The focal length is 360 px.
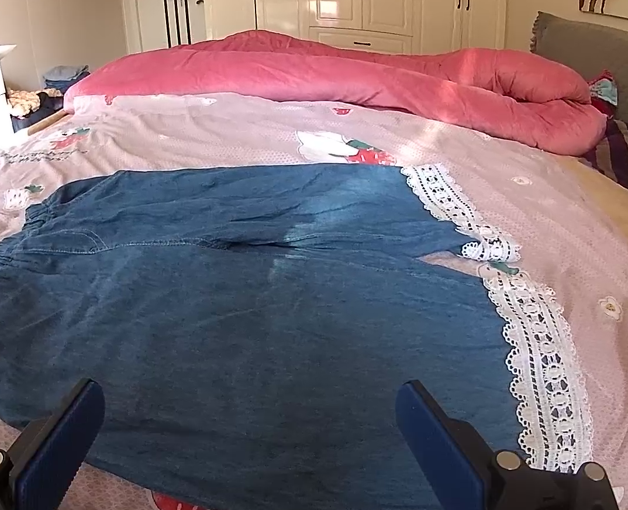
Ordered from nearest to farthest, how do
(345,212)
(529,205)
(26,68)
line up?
(345,212), (529,205), (26,68)

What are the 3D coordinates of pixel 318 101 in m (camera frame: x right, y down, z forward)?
(0.022, -0.347, 0.763)

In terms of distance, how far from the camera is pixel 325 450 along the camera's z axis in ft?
0.540

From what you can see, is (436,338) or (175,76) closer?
(436,338)

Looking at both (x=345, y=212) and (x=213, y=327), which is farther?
(x=345, y=212)

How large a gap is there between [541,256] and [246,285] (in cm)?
30.4

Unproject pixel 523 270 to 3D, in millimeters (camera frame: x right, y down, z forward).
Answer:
(205, 10, 307)

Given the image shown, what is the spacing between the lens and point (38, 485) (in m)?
0.048

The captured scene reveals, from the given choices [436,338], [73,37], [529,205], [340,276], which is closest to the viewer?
[436,338]

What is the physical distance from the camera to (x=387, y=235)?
12.61 inches

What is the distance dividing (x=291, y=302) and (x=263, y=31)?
166.6 centimetres

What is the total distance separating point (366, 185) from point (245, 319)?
9.58 inches

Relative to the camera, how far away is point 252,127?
23.14 inches

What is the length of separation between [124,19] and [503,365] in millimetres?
3926

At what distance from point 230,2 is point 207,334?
9.384 ft

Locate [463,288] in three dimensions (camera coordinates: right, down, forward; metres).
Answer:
(0.117, 0.024, 0.260)

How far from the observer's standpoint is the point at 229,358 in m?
0.201

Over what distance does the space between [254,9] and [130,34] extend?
4.848 ft

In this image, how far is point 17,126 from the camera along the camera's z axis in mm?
1279

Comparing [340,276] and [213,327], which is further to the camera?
[340,276]

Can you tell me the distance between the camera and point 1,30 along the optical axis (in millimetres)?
1225

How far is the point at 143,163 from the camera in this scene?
45.8 cm

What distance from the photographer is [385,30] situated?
2340 mm
